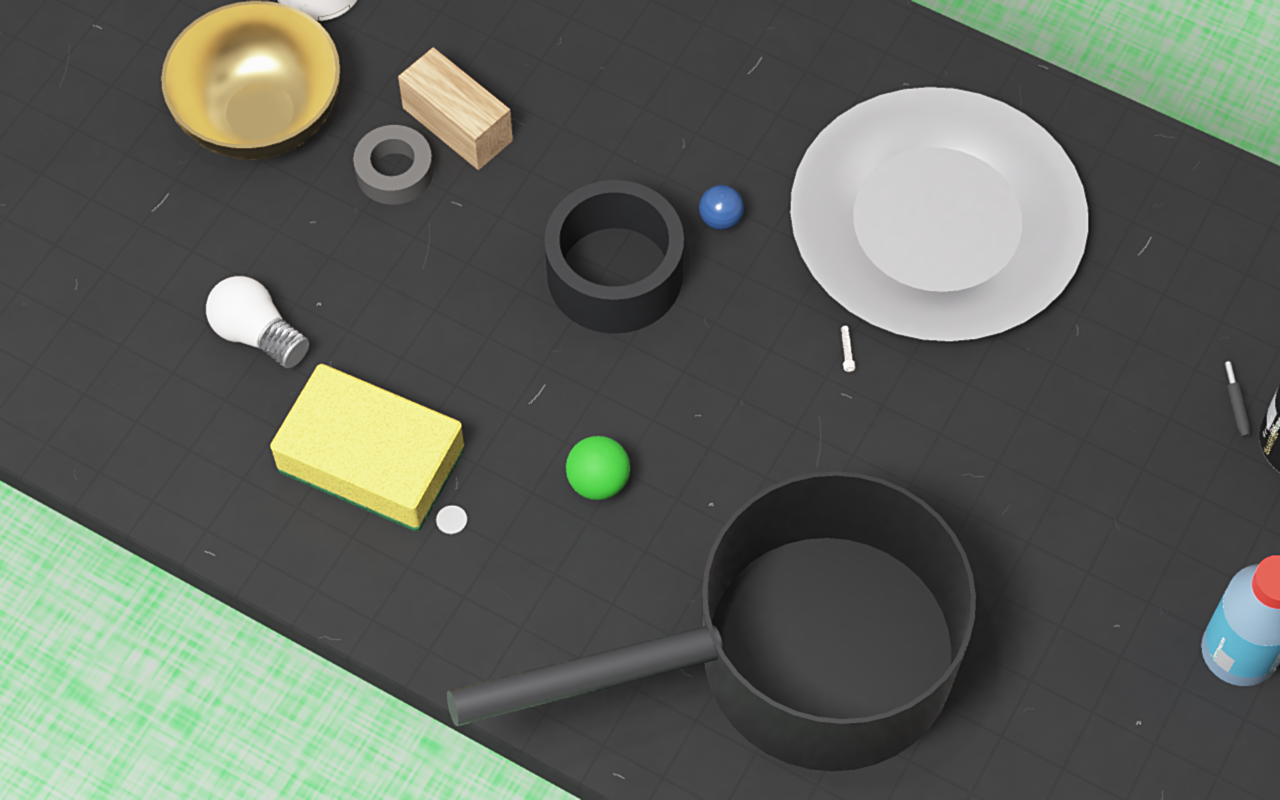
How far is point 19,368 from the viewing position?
1749 millimetres

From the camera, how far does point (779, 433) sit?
172.4 cm

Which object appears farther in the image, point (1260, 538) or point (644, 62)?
point (644, 62)

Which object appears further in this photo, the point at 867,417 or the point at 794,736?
the point at 867,417

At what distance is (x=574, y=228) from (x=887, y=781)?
1.476 feet

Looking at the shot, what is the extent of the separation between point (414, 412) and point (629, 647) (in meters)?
0.250

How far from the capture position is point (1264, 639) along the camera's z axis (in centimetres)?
156.8

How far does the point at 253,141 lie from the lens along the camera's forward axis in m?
1.830

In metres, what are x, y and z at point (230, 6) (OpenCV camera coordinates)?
(-0.297, -0.285, 1.827)

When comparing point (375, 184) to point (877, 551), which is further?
point (375, 184)

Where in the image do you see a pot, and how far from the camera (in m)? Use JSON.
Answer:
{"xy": [802, 626], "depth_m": 1.654}

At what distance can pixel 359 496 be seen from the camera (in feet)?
5.514

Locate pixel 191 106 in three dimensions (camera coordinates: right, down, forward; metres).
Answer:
(-0.325, -0.213, 1.828)

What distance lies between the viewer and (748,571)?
5.487 feet

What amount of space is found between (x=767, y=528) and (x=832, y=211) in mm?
270

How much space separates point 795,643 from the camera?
164.9 cm

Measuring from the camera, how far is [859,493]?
5.320ft

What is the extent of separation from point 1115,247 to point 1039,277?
67 millimetres

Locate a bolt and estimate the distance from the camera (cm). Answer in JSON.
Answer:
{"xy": [847, 350], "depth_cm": 174.7}
